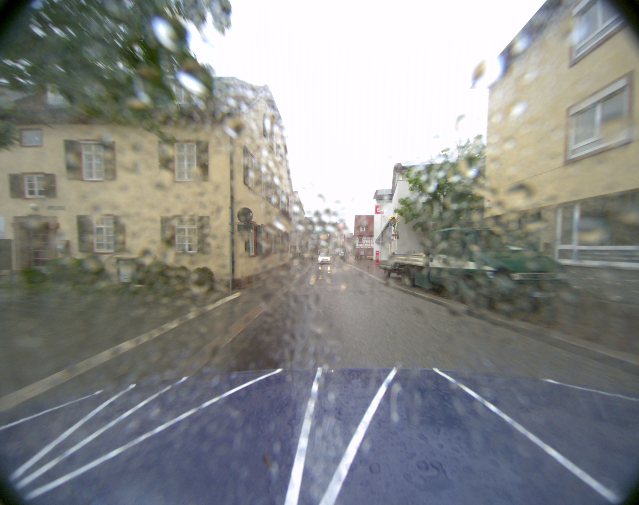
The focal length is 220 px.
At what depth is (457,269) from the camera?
20.9 feet

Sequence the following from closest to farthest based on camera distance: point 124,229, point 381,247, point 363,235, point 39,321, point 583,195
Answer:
point 39,321
point 583,195
point 124,229
point 381,247
point 363,235

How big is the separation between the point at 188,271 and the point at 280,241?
8.39 m

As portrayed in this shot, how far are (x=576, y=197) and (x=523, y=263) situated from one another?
4.60 meters

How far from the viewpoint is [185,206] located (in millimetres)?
9513

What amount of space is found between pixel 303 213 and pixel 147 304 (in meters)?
52.2

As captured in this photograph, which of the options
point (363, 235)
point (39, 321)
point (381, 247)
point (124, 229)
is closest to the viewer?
point (39, 321)

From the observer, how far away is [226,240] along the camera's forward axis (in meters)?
8.87

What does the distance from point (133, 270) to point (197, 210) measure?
2.99 m

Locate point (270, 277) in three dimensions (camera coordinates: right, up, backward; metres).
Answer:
(-2.99, -1.36, -13.39)

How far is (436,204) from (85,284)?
66.7 ft

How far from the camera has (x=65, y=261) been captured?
8.38 metres

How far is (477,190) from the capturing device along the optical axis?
64.2 feet

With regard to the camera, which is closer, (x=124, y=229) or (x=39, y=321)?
(x=39, y=321)

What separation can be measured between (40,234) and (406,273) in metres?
17.1

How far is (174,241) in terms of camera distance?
905 cm

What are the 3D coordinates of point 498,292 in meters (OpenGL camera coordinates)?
(4.07, -0.85, -5.15)

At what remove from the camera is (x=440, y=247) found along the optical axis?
7.36m

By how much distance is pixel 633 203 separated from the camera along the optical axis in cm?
800

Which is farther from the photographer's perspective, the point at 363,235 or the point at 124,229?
the point at 363,235

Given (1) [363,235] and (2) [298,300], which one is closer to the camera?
(2) [298,300]

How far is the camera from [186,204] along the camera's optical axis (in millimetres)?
8918

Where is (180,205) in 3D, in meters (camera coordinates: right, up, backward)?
(-5.57, 1.97, -8.91)
